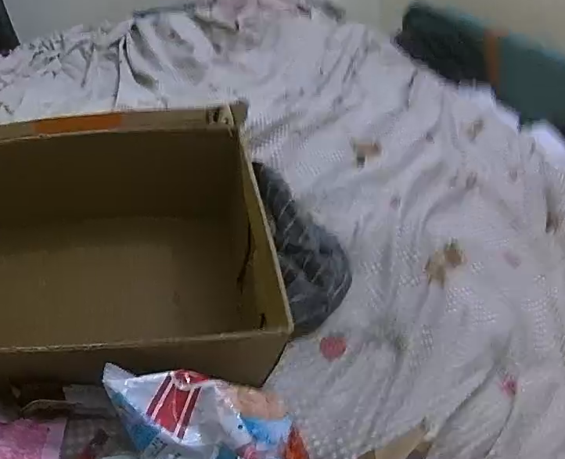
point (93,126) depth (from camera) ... 515 millimeters.
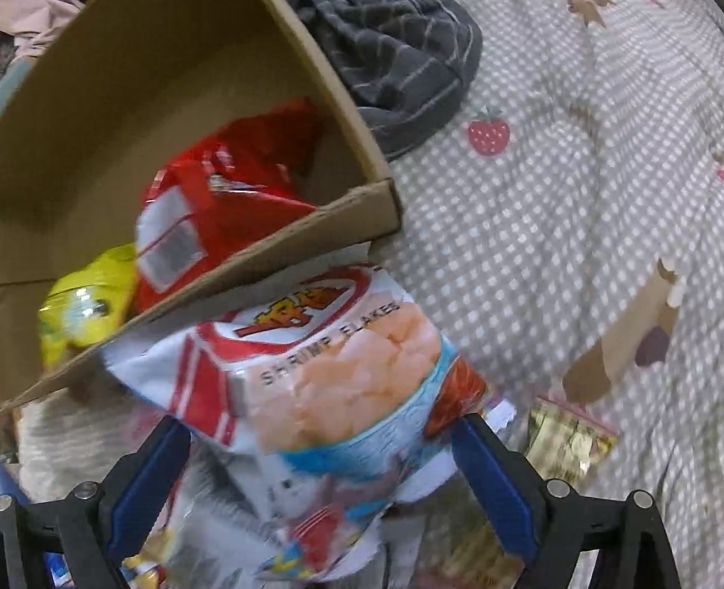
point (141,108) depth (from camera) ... 190 millimeters.
